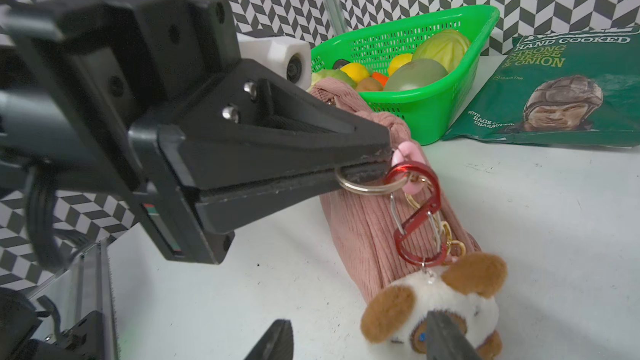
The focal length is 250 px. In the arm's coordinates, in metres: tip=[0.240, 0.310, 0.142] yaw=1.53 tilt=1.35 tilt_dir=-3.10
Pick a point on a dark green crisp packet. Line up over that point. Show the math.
Dark green crisp packet: pixel (573, 90)
Where the gripper would land: (367, 348)
Gap right in the image ≈ 0.233 m
Gap up in the image ≈ 0.239 m
Image right, in the arm's axes = (cos(yaw), sin(yaw)) = (cos(1.53), sin(1.53)) = (0.041, 0.999)
Image up, in the arm's axes = (-sin(yaw), cos(yaw)) = (-0.999, 0.041)
Move = gap right × image right + gap up × image up = 0.233 × (0.041, 0.999) + 0.239 × (-0.999, 0.041) = (-0.229, 0.243) m
Goal = tip + move = (0.240, 0.310) + (-0.229, 0.243) = (0.011, 0.553) m
Distance to move = √((-0.229)² + 0.243²) = 0.334 m
Lined up before moving (within 0.02 m)? 0.334 ≥ 0.02, so no
